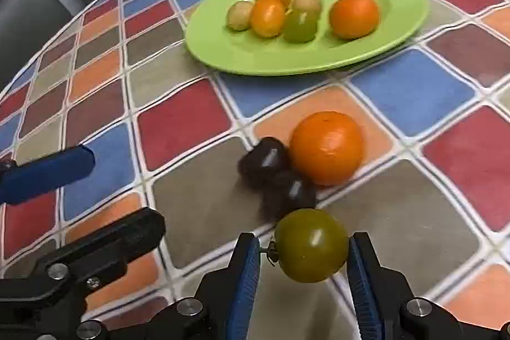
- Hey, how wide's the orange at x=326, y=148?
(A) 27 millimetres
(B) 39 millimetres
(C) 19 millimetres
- B
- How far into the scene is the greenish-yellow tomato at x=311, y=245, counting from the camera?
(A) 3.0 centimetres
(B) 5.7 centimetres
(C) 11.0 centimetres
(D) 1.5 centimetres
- C
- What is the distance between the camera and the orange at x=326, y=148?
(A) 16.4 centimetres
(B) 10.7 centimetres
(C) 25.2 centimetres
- A
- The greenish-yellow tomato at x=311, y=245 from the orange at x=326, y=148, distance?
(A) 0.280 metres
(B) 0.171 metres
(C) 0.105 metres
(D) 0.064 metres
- D
